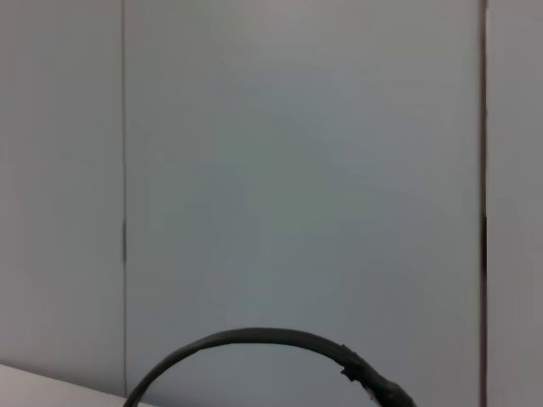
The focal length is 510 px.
**At what distance from the camera does the wall near x=296, y=169 appear, in m?**
~0.472 meters

**At what distance from the camera does the spot at pixel x=416, y=193 appear, in m?**
~0.412 meters

**At what distance from the camera does the spot at pixel x=207, y=354 appear, in m?**
~0.530 meters

**At what distance from the camera does the spot at pixel x=322, y=194 appear, in m?**
~0.457 meters

**At what distance from the camera does the spot at pixel x=488, y=201 appear, in m?**
~0.383 meters

